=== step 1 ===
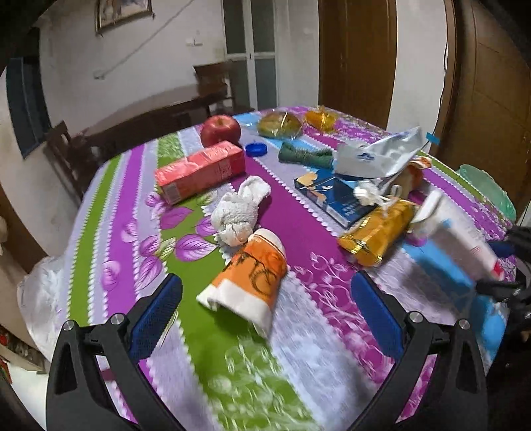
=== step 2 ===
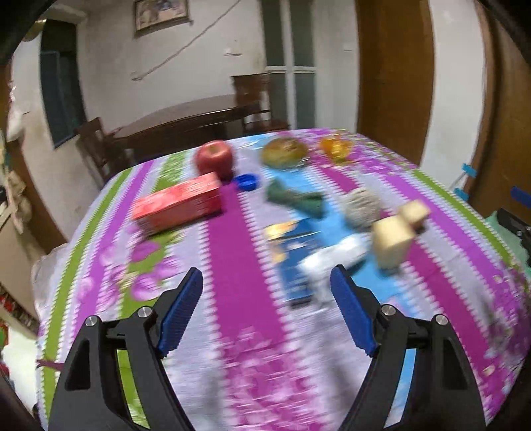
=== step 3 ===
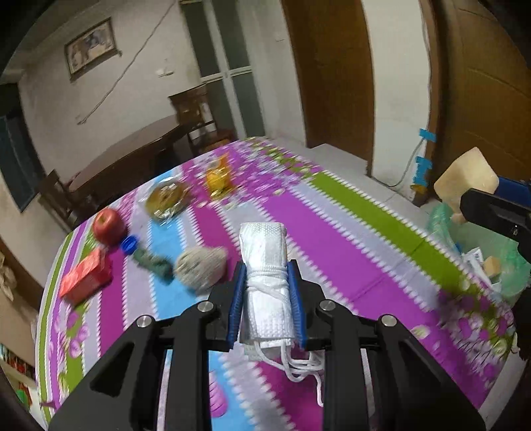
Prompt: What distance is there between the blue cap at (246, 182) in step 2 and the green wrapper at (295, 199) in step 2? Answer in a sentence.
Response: My estimate is 0.111m.

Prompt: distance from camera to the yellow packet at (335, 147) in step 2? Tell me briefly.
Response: Maybe 0.399m.

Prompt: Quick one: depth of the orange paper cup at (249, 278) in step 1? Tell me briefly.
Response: Close to 0.144m.

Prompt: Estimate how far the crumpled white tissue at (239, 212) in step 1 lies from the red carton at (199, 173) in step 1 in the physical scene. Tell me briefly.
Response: Roughly 0.111m.

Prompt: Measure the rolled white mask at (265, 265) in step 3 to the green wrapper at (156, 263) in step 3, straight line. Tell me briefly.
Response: About 0.204m apart.

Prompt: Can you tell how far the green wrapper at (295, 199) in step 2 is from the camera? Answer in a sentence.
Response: Its depth is about 0.282m.

